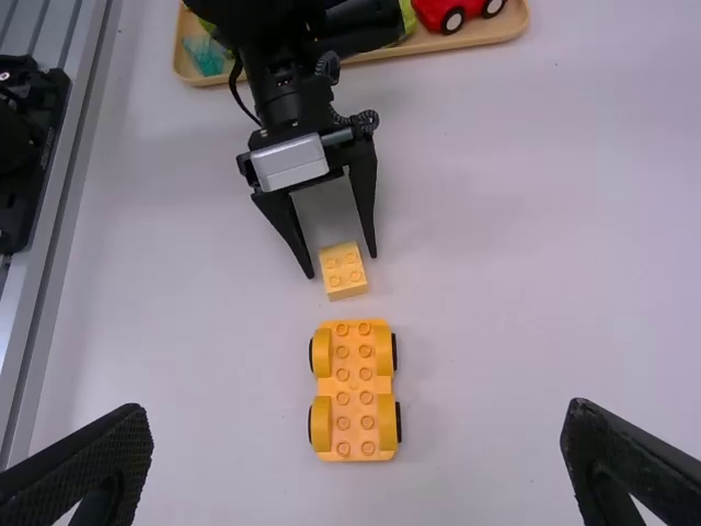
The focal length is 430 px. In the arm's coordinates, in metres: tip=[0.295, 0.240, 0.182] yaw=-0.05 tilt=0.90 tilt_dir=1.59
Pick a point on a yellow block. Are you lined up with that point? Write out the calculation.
Yellow block: at (342, 263)
Spot straight below the gripper: (382, 457)
Error right in the picture ≈ -0.027 m
Error up in the picture ≈ 0.138 m
Picture right, in the arm's axes = (cos(yaw), sin(yaw)) = (cos(-0.05), sin(-0.05)) = (0.999, -0.050)
Picture up, in the arm's axes = (-sin(yaw), cos(yaw)) = (0.050, 0.999)
Move = error right * picture right + error up * picture up = -0.027 * (0.999, -0.050) + 0.138 * (0.050, 0.999) = (-0.020, 0.139) m
New position = tip + move = (0.295, 0.240) + (-0.020, 0.139) = (0.275, 0.379) m
Distance to move = sqrt((-0.020)^2 + 0.139^2) = 0.140 m
Lined up (within 0.02 m)? 0.140 >= 0.02, so no
